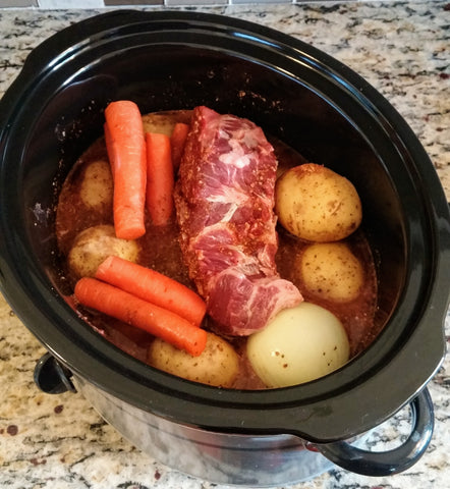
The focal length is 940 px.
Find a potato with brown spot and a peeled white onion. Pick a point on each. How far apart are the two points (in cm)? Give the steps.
Potato with brown spot: pixel (200, 366), depth: about 73.7 cm
Peeled white onion: pixel (298, 346), depth: about 74.2 cm
Gap across the image: about 8.0 cm
Depth gap = 74.2 - 73.7 = 0.5 cm
Total distance = sqrt(gap across the image^2 + depth gap^2) = sqrt(8.0^2 + 0.5^2) = 8.0 cm
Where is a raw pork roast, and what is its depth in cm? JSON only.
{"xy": [230, 221], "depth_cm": 80.8}
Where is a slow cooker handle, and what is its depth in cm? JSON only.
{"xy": [389, 456], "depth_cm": 66.2}
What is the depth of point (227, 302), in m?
0.769
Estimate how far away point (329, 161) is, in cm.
86.8
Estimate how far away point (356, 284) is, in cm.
81.3
